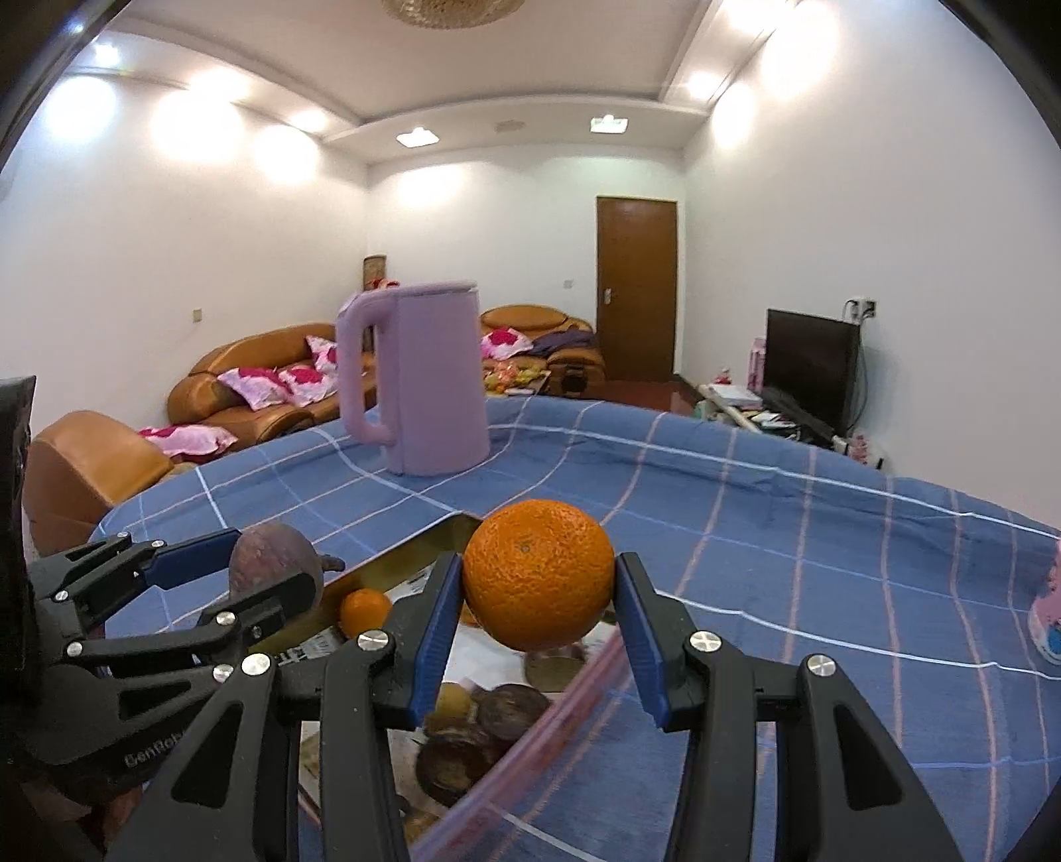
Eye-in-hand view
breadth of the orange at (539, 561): 4.2 centimeters
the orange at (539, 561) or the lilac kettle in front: The orange
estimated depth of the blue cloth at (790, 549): 29.7 centimeters
